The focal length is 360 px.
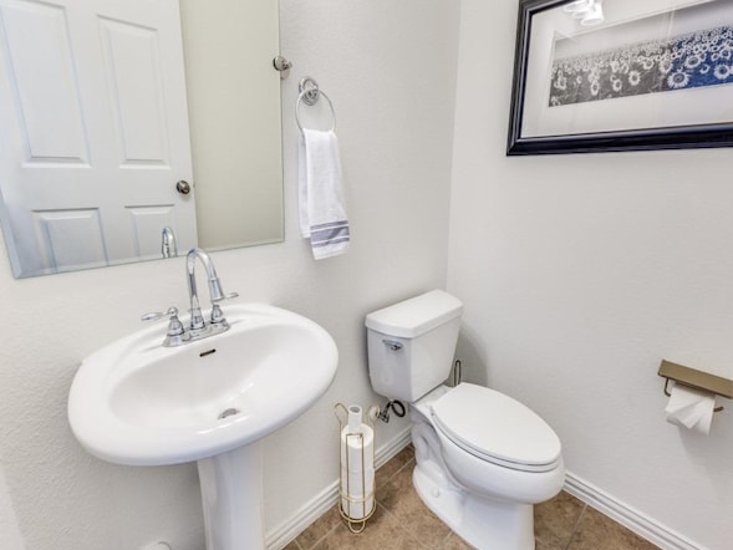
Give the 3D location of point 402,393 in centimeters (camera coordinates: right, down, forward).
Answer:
(14, 45, 137)

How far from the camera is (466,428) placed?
117 cm

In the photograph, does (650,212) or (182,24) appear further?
(650,212)

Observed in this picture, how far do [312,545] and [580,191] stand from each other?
5.08ft

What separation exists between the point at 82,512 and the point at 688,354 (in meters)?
1.67

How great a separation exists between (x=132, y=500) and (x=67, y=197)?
718 mm

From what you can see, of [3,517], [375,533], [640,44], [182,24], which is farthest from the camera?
[375,533]

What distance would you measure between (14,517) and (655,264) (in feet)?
5.69

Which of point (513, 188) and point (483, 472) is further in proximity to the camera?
point (513, 188)

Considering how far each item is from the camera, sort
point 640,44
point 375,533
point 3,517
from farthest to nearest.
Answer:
point 375,533 > point 640,44 > point 3,517

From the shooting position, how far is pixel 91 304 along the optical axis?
2.58ft

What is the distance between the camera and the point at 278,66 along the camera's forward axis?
969mm

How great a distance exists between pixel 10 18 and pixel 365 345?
1209 mm

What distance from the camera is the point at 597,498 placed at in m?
1.36

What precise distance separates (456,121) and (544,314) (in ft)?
2.92

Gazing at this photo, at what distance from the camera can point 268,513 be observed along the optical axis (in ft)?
3.95

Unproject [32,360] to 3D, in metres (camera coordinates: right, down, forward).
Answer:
(-0.65, 0.17, 0.73)

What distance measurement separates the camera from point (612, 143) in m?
1.14

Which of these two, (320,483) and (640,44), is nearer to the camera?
(640,44)

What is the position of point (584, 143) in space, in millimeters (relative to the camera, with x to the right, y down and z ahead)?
(734, -441, 1201)

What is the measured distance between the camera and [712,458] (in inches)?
42.3

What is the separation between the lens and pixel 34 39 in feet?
2.22

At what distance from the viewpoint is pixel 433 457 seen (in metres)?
1.49
